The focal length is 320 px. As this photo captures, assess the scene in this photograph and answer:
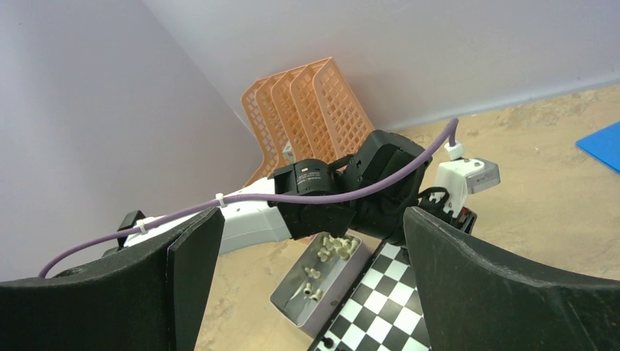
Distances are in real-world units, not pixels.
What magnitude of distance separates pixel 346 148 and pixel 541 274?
2.209 ft

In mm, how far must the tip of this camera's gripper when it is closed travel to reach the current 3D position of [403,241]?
251

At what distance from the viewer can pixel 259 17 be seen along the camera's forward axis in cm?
78.8

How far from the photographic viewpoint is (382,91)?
81.0 cm

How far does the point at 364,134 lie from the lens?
0.773 meters

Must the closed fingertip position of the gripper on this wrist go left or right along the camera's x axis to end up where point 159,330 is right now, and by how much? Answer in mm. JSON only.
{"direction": "left", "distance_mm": 43}

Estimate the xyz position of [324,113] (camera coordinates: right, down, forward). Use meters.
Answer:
(0.019, -0.144, 0.683)

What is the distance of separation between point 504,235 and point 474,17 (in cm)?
40.8

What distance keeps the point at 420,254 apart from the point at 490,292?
0.049m

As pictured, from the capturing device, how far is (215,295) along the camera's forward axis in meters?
0.795

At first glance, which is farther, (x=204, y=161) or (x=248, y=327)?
(x=204, y=161)

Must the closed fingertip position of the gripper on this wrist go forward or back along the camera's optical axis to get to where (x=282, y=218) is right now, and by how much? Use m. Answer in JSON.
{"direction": "forward", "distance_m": 0.177}

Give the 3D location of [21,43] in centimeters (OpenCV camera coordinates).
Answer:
(-65.0, -30.3, 69.4)

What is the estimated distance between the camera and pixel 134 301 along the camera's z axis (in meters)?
0.077

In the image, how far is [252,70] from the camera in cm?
93.2

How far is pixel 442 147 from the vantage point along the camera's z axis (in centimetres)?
70.3

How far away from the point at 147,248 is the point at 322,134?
28.01 inches

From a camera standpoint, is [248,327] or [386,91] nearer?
[248,327]

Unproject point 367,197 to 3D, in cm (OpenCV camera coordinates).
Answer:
(5.6, 1.8, 34.6)

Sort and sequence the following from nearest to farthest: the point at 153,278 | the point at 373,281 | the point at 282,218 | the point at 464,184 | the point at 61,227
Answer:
the point at 153,278 < the point at 282,218 < the point at 464,184 < the point at 373,281 < the point at 61,227

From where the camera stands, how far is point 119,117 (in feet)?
2.719

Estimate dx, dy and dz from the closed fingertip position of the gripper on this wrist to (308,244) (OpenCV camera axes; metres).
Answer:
(-0.016, 0.130, 0.575)

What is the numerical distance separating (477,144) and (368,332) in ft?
1.422

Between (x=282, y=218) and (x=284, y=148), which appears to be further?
(x=284, y=148)

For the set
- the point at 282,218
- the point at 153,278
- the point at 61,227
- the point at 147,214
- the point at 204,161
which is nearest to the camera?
the point at 153,278

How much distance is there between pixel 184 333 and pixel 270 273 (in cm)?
65.6

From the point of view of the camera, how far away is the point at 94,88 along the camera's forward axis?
0.791m
